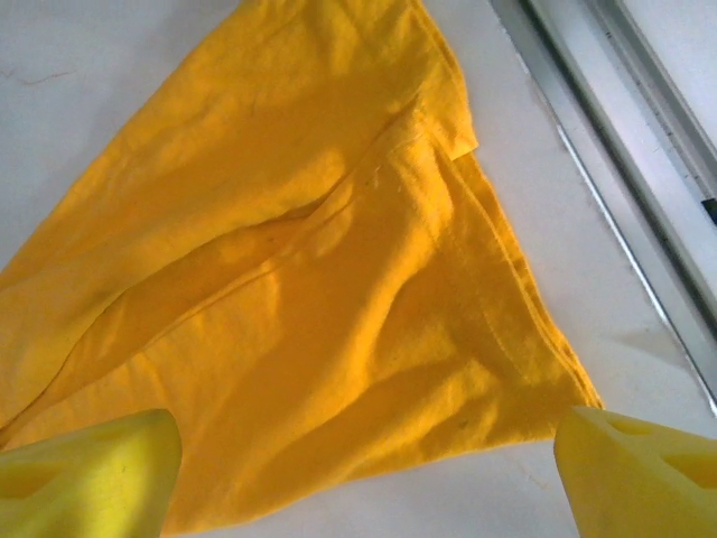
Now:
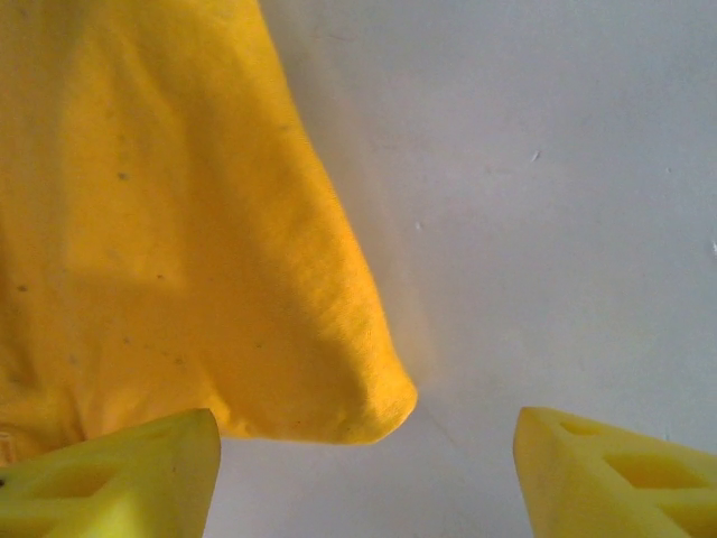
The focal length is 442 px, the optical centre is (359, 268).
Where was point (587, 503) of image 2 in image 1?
on the gripper
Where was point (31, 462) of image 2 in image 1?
on the gripper
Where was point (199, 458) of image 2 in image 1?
on the gripper
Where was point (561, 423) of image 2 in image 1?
on the gripper
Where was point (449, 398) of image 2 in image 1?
out of view
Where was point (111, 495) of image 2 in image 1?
on the gripper
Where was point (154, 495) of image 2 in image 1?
on the gripper
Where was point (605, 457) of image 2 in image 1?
on the gripper
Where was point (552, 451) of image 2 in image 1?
on the gripper
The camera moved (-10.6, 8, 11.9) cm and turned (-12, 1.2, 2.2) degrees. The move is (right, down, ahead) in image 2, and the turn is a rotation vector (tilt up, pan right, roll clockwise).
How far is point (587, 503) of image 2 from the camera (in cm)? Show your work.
Same point in image 1: it moves with the camera, so can't triangulate
Depth ≈ 6.5 cm
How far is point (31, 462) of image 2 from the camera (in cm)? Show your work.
Same point in image 1: it moves with the camera, so can't triangulate
Depth ≈ 7.0 cm
